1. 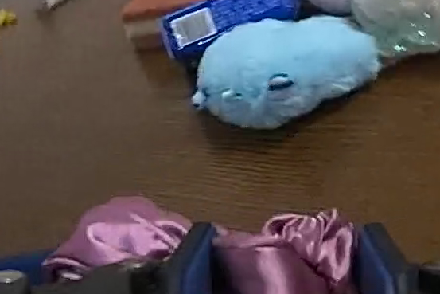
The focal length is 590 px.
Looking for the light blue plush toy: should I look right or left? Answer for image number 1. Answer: right
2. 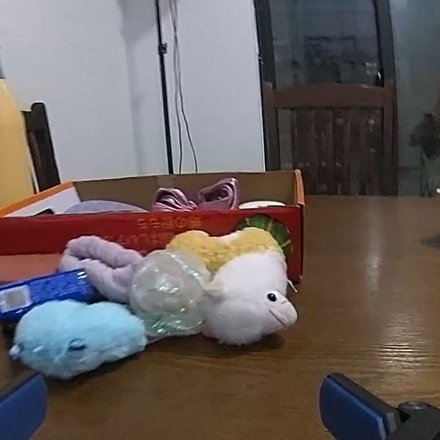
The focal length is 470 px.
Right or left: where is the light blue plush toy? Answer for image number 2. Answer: left
